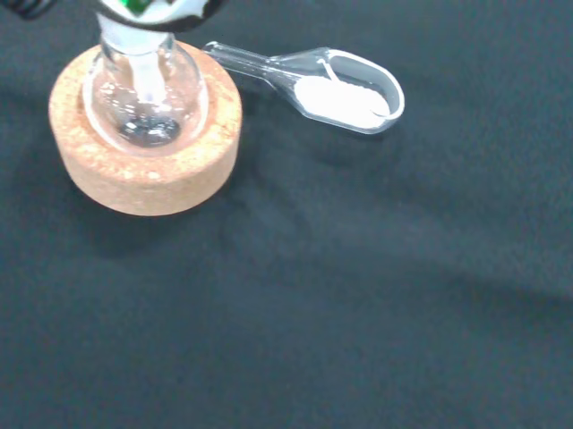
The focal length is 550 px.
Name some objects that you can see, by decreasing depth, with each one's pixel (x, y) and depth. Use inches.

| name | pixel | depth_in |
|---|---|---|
| clear weighing scoop | [336, 88] | 11.0 |
| white powder | [354, 105] | 11.0 |
| cork ring stand | [121, 181] | 8.5 |
| round-bottom glass flask | [144, 95] | 8.5 |

